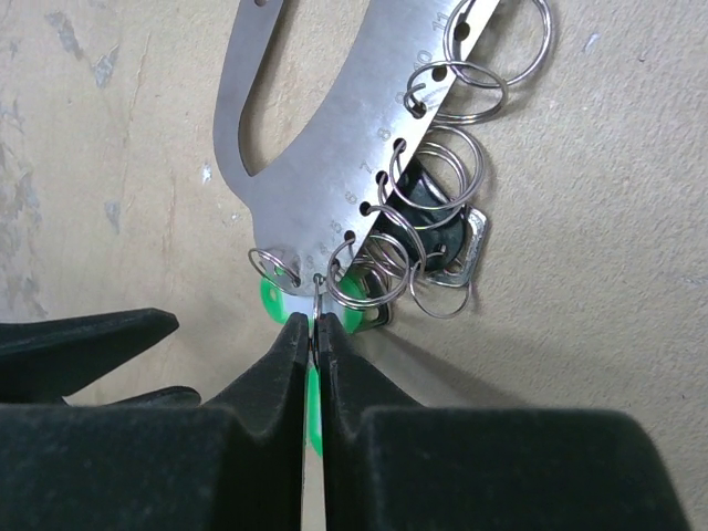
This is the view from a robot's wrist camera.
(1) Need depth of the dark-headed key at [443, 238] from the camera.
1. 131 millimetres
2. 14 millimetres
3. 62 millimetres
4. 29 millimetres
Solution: 1. 131 millimetres
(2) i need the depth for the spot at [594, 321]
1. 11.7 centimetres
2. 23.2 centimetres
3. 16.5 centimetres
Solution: 1. 11.7 centimetres
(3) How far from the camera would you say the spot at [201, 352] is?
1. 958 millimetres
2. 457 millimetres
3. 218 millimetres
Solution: 3. 218 millimetres
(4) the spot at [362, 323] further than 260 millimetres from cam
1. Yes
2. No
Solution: 2. No
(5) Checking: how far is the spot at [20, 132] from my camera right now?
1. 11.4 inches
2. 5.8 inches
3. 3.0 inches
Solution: 1. 11.4 inches
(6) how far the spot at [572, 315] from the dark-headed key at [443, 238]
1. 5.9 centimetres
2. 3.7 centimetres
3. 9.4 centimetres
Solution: 2. 3.7 centimetres
